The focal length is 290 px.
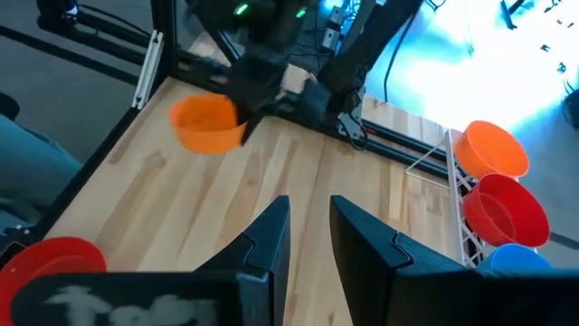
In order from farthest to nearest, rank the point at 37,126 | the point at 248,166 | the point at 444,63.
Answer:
the point at 444,63
the point at 37,126
the point at 248,166

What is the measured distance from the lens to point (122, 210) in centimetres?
46.9

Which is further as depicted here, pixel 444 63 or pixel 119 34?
pixel 444 63

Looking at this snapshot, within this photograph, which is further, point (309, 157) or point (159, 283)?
point (309, 157)

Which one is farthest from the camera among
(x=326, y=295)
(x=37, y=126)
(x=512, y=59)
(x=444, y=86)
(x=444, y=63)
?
(x=512, y=59)

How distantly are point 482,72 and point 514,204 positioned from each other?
305.9 cm

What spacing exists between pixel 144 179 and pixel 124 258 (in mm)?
134

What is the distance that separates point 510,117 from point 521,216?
8.925 feet

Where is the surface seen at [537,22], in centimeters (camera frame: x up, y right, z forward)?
(187.7, 336.4, 392.9)

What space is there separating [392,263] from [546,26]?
5448 millimetres

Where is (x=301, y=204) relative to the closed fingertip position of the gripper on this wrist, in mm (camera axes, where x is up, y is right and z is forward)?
(-62, 15, 454)

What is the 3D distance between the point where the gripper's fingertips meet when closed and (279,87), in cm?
27.7

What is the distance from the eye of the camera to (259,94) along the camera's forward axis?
0.348m

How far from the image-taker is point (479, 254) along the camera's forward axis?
429 millimetres

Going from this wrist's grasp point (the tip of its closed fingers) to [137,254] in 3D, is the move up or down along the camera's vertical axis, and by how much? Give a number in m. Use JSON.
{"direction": "down", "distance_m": 0.121}

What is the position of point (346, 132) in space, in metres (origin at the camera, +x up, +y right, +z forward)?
(0.065, 0.132, 0.664)

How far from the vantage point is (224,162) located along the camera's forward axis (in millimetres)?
568

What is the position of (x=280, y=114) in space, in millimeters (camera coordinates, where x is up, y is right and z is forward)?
(106, -17, 664)

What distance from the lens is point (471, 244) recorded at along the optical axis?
437 mm

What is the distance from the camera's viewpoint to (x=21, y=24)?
64.70 inches

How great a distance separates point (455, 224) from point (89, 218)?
56.1 cm

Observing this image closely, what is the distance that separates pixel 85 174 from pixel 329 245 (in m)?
0.433

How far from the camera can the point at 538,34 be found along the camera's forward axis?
375.4 centimetres

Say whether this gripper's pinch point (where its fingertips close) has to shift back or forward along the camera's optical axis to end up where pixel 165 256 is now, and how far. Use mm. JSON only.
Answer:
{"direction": "forward", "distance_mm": 341}

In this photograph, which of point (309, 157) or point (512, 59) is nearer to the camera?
point (309, 157)

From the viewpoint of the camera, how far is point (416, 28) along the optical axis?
9.958 feet

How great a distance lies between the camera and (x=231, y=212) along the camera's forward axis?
20.35 inches
